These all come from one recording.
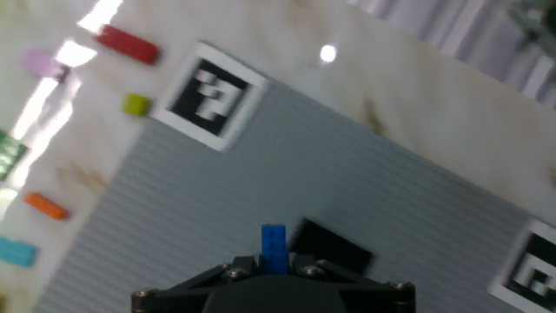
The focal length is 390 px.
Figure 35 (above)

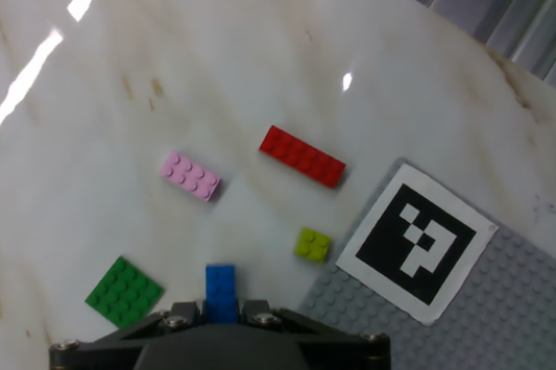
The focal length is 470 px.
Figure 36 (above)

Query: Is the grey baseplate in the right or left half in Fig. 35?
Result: left
